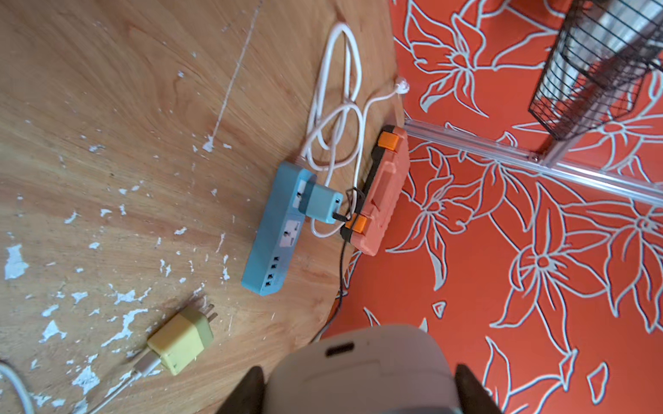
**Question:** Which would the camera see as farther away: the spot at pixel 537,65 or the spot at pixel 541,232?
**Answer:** The spot at pixel 541,232 sits farther back.

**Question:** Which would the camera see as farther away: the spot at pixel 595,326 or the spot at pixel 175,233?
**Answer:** The spot at pixel 595,326 sits farther back.

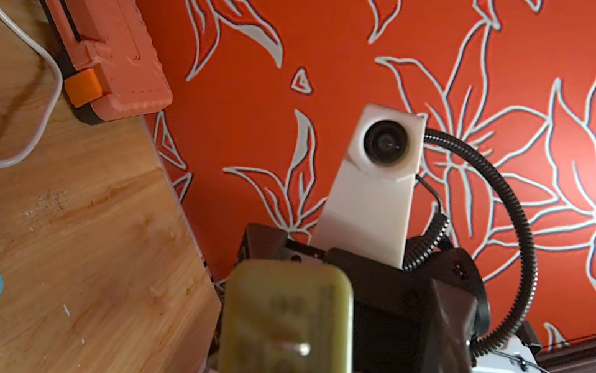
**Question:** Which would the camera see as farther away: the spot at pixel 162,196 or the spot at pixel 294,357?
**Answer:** The spot at pixel 162,196 sits farther back.

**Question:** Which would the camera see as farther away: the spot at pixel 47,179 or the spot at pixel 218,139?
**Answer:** The spot at pixel 218,139 sits farther back.

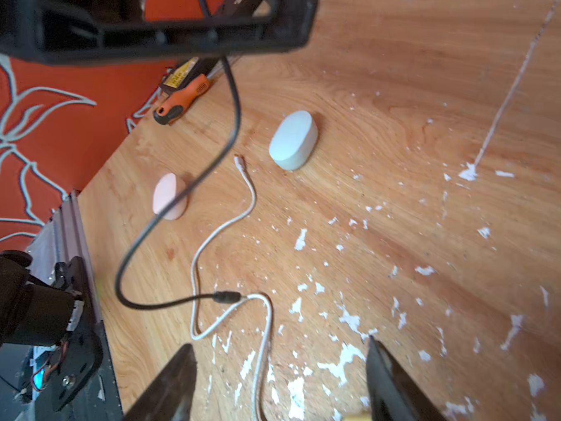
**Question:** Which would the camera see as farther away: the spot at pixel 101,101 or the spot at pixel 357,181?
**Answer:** The spot at pixel 101,101 sits farther back.

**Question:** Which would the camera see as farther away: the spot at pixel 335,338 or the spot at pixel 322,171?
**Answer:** The spot at pixel 322,171 sits farther back.

